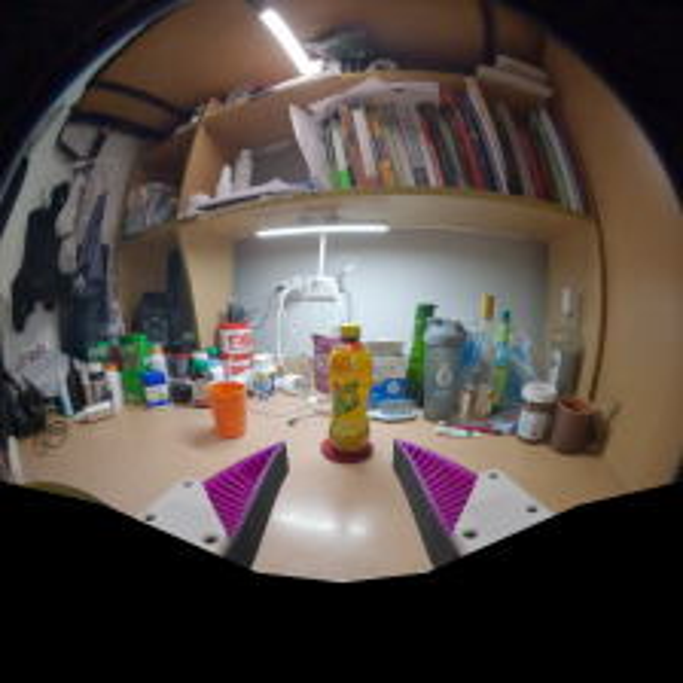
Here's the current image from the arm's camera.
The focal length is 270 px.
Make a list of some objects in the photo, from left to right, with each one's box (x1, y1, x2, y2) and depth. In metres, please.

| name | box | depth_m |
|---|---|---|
| orange plastic cup | [207, 381, 247, 439] | 0.429 |
| red white canister | [220, 320, 253, 357] | 0.735 |
| red round coaster | [320, 439, 375, 463] | 0.440 |
| yellow beverage bottle | [329, 323, 372, 454] | 0.378 |
| book | [329, 119, 351, 189] | 0.477 |
| book | [338, 104, 366, 186] | 0.430 |
| book | [351, 104, 378, 186] | 0.435 |
| book | [366, 107, 396, 186] | 0.449 |
| book | [375, 107, 409, 186] | 0.437 |
| book | [390, 104, 430, 186] | 0.427 |
| green glass bottle | [406, 302, 436, 409] | 0.620 |
| gray shaker bottle | [424, 317, 467, 421] | 0.510 |
| clear glass bottle | [546, 290, 582, 396] | 0.424 |

